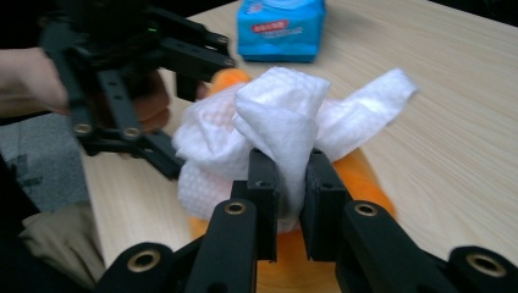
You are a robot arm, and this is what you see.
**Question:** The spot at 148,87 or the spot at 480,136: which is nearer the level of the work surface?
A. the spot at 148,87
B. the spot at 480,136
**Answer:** B

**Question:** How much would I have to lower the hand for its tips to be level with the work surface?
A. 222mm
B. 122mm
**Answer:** B

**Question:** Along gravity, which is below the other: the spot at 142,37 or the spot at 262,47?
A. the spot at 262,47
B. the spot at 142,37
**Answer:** A

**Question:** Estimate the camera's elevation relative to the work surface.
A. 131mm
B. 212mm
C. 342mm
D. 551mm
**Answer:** B

